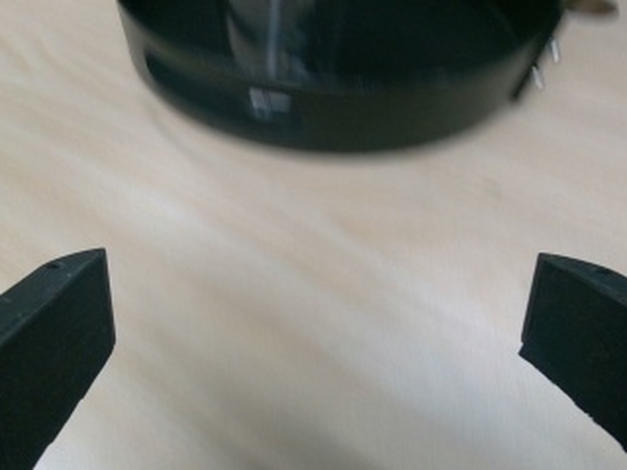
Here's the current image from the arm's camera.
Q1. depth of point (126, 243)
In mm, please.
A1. Approx. 169 mm.

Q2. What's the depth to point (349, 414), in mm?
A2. Approx. 140 mm.

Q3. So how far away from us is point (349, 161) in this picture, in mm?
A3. Approx. 208 mm.

